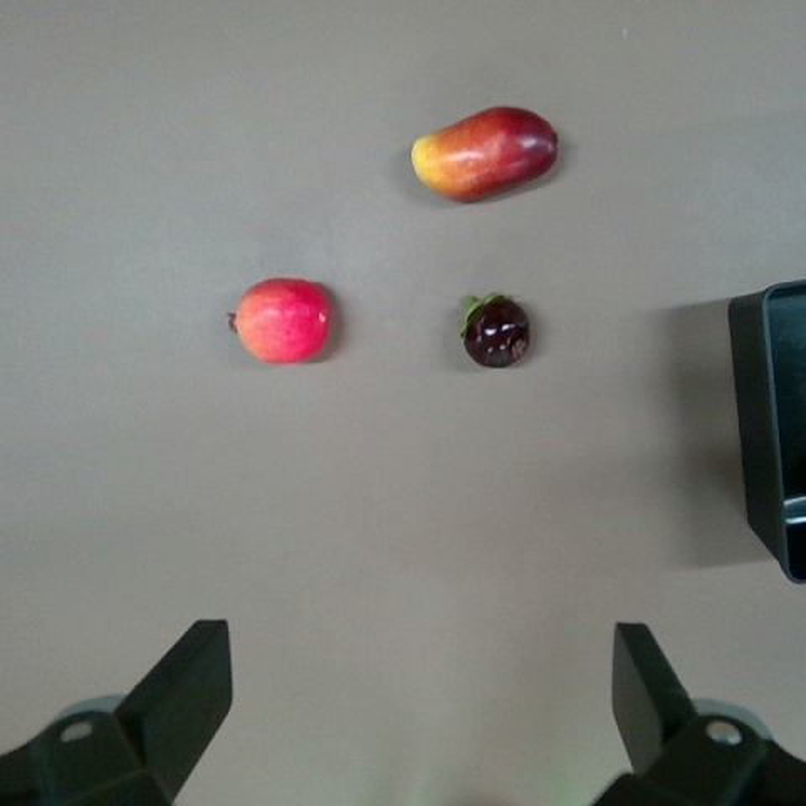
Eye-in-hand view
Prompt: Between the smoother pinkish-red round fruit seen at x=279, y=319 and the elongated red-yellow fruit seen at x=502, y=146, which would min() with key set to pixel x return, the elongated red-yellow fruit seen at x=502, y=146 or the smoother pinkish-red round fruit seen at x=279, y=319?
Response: the smoother pinkish-red round fruit

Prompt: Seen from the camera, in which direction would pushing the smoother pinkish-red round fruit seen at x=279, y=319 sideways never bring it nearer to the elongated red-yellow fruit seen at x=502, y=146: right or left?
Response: left

